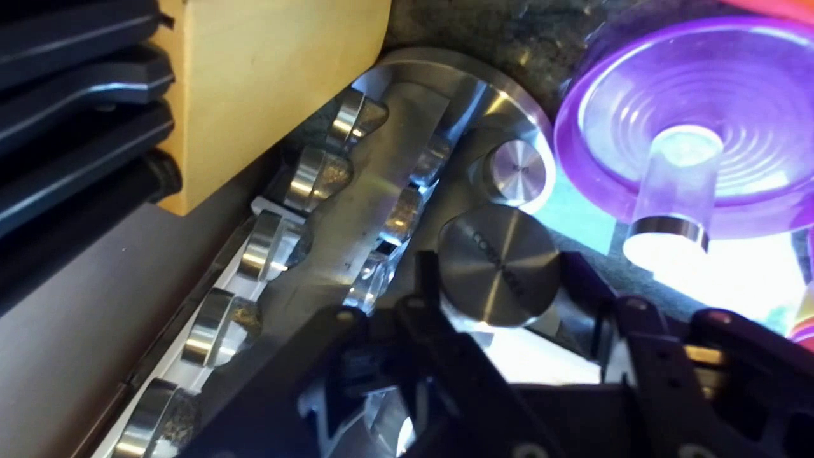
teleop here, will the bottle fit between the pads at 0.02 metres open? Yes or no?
no
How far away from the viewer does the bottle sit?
0.153 metres
